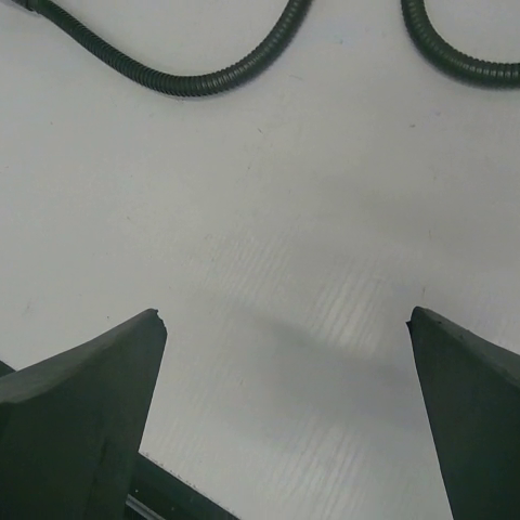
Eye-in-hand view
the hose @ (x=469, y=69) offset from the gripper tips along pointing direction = 6.3 in
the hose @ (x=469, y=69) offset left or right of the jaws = 4.1 in right
